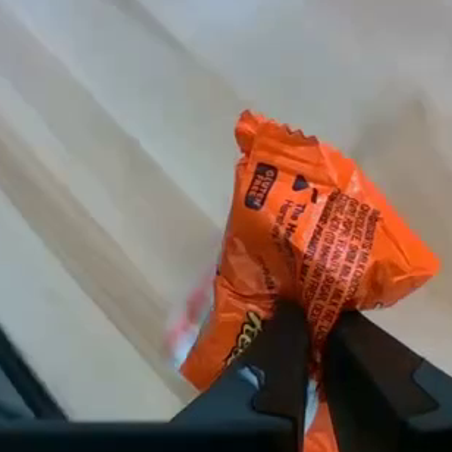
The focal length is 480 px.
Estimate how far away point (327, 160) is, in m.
0.100
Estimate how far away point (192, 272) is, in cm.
20.2
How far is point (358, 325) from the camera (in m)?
0.090
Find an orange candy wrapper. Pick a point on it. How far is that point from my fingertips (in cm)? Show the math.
Where the fingertips would meet: at (323, 325), depth ≈ 10.9 cm
Orange candy wrapper: at (317, 261), depth ≈ 9.1 cm
Forward = object depth − fingertip depth = 9.1 − 10.9 = -1.8 cm
Right of the fingertips ≈ -0.3 cm
Down from the fingertips ≈ -1.5 cm
Total distance = √(forward² + right² + down²) = √((-1.8)² + (-0.3)² + (-1.5)²) = 2.4 cm
